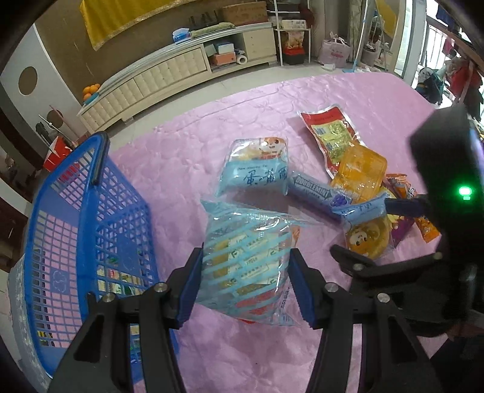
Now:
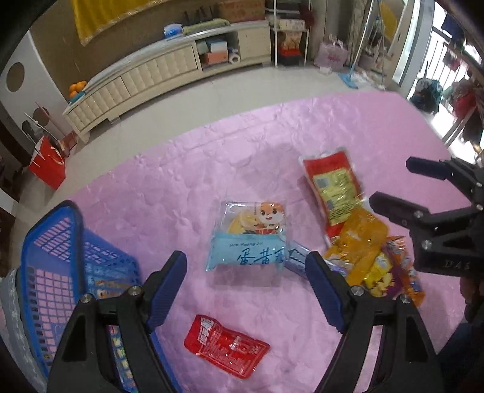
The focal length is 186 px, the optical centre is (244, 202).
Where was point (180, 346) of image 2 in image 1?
hidden
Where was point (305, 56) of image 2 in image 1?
[309, 54]
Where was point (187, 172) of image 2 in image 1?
[201, 132]
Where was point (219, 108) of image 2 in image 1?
hidden
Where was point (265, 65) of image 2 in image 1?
[271, 64]
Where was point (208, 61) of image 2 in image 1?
[216, 62]
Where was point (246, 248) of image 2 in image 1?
[252, 170]
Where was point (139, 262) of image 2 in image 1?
[152, 207]
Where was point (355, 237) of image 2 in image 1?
[355, 169]
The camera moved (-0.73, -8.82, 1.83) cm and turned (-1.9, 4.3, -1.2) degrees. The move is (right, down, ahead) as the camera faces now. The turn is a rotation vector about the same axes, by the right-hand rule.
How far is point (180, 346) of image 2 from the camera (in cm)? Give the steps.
Match in image 1: hidden, so can't triangulate
Depth ≈ 16.5 cm
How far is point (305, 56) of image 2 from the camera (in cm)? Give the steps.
Match in image 1: (309, 54)
Lens distortion: too large to triangulate
Depth ≈ 118.0 cm
